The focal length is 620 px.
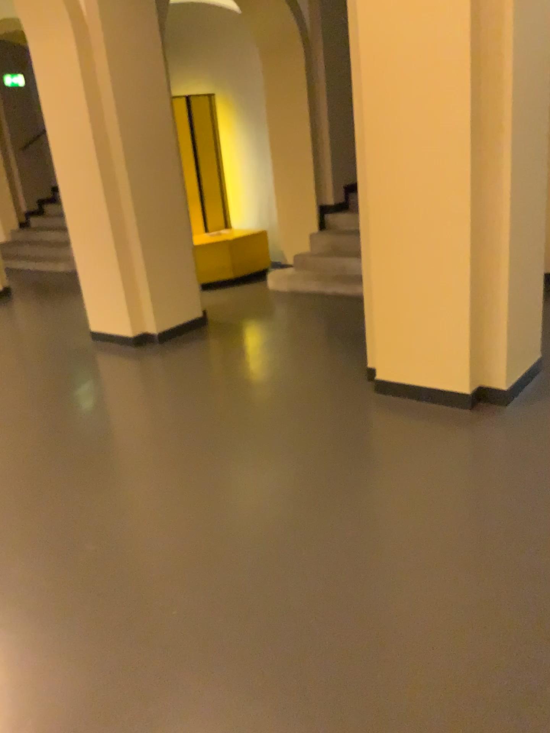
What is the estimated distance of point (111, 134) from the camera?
4.39 meters

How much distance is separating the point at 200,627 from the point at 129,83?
3800mm

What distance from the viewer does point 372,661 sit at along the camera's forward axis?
1.74 metres

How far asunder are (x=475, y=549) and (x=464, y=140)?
5.80ft

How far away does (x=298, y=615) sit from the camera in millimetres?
1936

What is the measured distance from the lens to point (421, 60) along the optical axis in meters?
2.78

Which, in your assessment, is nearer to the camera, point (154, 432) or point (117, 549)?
point (117, 549)

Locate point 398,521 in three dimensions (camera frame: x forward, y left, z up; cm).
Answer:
(234, -47, -62)

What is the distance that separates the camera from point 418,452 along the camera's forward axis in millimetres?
2828

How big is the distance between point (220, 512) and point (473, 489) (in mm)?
1027

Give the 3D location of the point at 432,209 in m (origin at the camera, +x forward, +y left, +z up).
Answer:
(2.96, -0.76, 0.72)

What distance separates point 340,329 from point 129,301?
1.65 meters

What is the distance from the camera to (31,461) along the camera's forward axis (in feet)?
10.4

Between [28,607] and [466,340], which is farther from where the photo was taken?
[466,340]

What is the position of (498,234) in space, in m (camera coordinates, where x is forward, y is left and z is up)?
(2.91, -1.06, 0.58)

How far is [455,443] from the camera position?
2.87 metres

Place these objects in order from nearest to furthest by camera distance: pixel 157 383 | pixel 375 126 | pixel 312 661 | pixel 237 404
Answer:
pixel 312 661
pixel 375 126
pixel 237 404
pixel 157 383

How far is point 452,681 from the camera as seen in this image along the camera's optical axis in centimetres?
165

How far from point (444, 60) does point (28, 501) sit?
2.70 m

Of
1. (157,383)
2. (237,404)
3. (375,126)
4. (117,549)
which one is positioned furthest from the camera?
(157,383)

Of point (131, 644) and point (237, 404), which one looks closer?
point (131, 644)

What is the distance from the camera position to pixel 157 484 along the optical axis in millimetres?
2805

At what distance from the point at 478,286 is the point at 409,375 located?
2.03 feet
